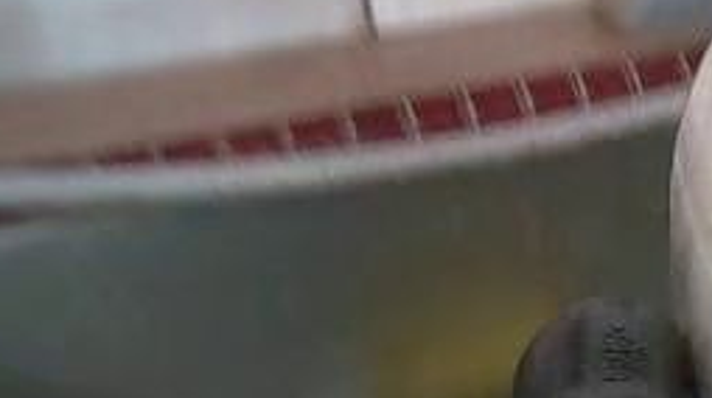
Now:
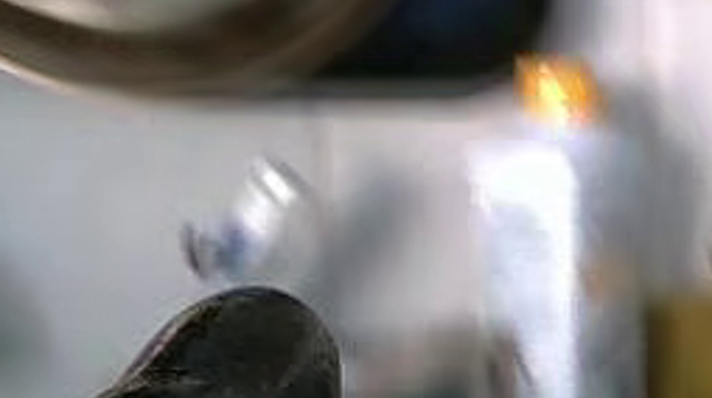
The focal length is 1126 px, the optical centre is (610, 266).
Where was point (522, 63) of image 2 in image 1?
out of view
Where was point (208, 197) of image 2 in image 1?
out of view
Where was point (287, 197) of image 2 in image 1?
out of view
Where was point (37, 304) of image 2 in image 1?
out of view
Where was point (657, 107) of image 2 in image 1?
out of view
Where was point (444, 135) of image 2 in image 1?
out of view
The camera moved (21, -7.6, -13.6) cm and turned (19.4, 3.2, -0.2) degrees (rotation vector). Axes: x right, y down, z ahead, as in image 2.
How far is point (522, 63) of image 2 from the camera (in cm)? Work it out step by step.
Same point in image 1: out of view, so can't triangulate
Depth ≈ 58.7 cm
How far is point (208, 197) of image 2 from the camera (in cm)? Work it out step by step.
Same point in image 1: out of view, so can't triangulate
Depth ≈ 56.6 cm
